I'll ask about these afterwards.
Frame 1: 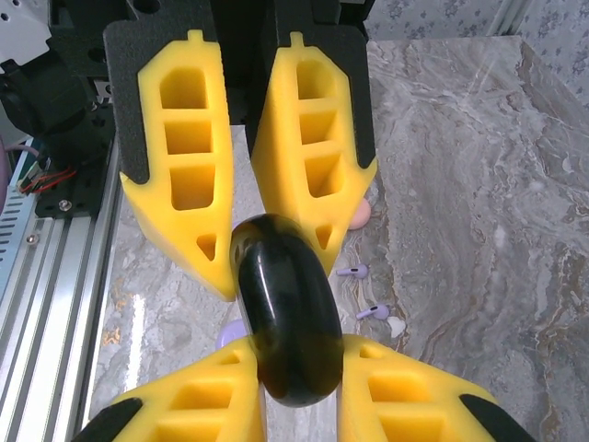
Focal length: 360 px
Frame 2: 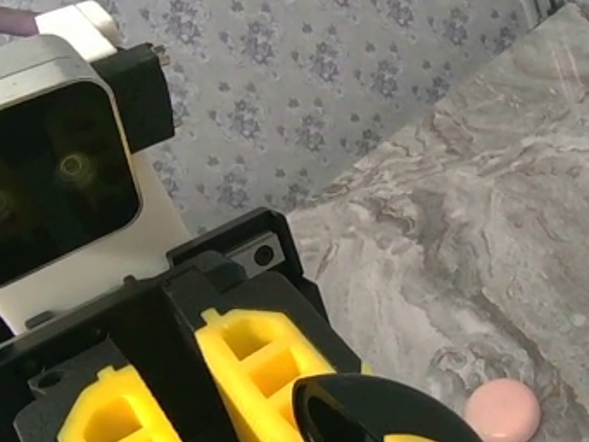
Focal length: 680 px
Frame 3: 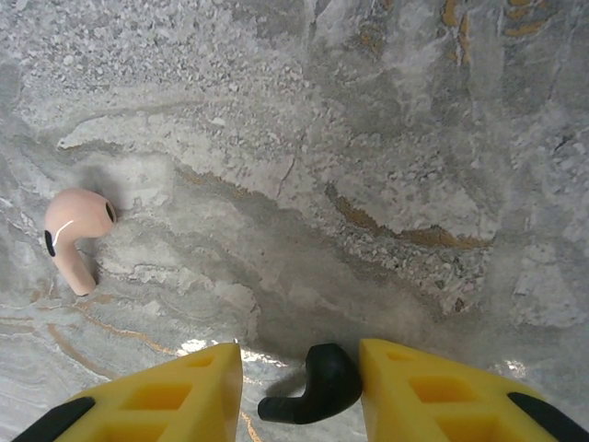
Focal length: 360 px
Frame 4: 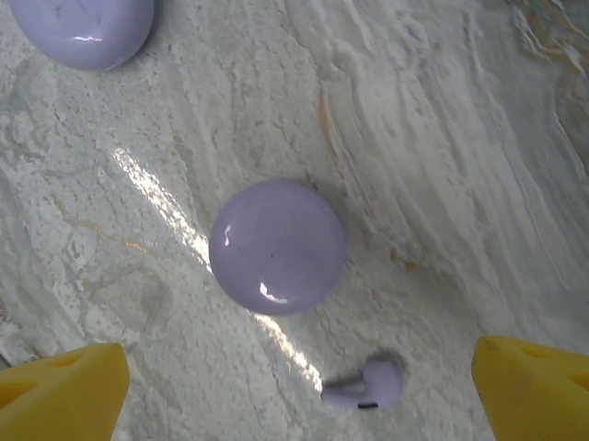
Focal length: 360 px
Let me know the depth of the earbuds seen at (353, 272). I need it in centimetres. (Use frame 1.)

38cm.

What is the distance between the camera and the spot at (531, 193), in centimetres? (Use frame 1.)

47cm.

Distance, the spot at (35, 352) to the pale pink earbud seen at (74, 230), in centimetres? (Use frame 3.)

6cm.

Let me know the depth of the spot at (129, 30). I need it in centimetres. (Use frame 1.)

8cm.

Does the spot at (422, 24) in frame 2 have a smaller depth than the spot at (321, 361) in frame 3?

No.

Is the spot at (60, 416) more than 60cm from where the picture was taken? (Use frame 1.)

No.

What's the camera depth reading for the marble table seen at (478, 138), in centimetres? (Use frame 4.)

13cm.

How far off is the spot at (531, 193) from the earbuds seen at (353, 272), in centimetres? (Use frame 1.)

28cm.

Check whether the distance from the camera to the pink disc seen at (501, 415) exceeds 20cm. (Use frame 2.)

Yes.

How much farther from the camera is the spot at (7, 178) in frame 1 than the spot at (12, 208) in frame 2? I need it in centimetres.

31cm.

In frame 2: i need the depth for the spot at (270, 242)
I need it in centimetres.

19cm.

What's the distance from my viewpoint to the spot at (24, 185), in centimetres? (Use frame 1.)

41cm.

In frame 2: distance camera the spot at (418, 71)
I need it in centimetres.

85cm.

